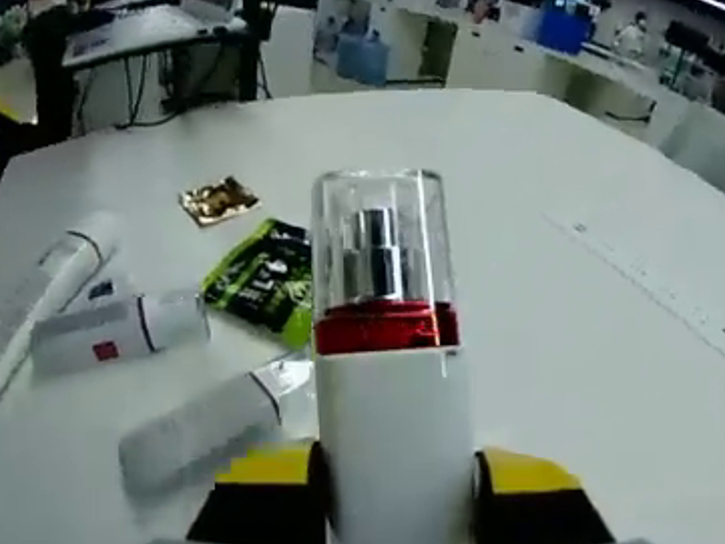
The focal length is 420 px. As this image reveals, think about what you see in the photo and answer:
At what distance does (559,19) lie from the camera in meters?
2.188

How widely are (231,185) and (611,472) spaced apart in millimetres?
404

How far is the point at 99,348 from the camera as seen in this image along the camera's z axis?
0.712 feet

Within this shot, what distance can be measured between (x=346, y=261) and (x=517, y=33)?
294.7 centimetres

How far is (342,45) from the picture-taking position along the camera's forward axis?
128.33 inches

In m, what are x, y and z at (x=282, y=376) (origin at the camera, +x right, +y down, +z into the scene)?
(-0.042, 0.054, 0.212)

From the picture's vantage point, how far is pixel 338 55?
337.8 cm

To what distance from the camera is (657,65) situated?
11.476 feet

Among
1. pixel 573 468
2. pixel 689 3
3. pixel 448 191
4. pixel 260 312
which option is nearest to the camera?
pixel 573 468

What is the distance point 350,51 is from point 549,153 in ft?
10.389

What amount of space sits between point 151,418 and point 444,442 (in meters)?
0.185

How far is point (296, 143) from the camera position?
506 mm

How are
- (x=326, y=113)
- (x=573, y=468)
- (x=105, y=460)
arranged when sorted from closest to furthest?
1. (x=105, y=460)
2. (x=573, y=468)
3. (x=326, y=113)

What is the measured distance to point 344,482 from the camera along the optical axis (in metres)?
0.092

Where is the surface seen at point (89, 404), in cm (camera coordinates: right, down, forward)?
(-16.5, 7.9, 20.5)

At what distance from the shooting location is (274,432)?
0.213 meters

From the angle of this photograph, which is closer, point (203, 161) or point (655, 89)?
point (203, 161)

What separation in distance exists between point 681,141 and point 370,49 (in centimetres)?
287.8

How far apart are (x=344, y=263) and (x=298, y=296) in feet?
0.612

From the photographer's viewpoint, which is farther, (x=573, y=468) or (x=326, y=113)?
(x=326, y=113)

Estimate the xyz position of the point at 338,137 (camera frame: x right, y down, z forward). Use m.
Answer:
(-0.033, -0.175, 0.530)

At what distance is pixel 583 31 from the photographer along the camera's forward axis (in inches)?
86.53

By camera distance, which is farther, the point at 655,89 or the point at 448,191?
the point at 655,89
